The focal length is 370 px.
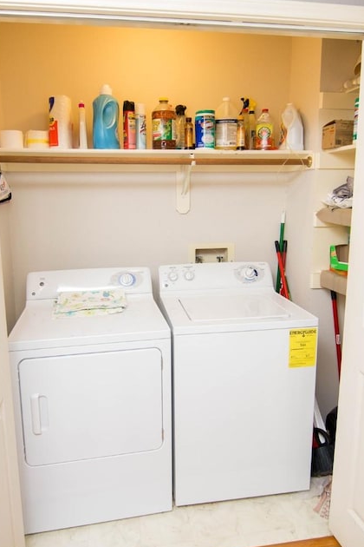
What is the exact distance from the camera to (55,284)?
2101mm

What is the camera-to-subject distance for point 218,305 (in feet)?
6.74

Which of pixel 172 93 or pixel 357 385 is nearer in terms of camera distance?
pixel 357 385

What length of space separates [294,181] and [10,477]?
213 centimetres

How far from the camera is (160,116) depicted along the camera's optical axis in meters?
2.01

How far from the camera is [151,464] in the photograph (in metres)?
1.81

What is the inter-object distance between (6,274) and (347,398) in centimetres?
183

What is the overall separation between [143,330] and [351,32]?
1.45 metres

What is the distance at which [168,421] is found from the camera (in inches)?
70.8

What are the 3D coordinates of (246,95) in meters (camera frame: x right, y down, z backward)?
(0.41, -1.16, -2.32)

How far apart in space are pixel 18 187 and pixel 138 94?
922 millimetres

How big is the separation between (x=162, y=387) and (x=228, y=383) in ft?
1.04

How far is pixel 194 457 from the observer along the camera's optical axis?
73.3 inches

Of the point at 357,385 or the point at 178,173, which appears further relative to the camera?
the point at 178,173

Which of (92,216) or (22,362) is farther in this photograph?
(92,216)

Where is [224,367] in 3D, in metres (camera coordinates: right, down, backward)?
(0.20, 0.44, -1.78)

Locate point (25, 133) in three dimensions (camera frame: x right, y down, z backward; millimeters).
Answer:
(-929, -834, -2087)

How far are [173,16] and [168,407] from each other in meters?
1.61

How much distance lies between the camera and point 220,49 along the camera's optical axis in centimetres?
223

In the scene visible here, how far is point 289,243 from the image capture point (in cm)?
244

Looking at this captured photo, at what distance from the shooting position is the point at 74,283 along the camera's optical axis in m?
2.12
